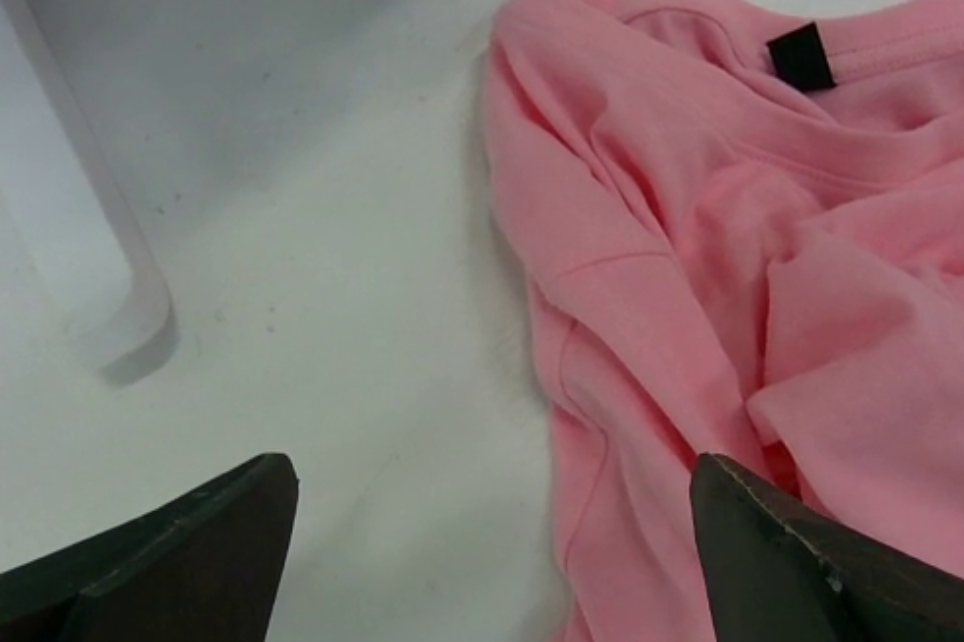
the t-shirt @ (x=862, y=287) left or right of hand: Right
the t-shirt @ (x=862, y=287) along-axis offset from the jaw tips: 57 millimeters
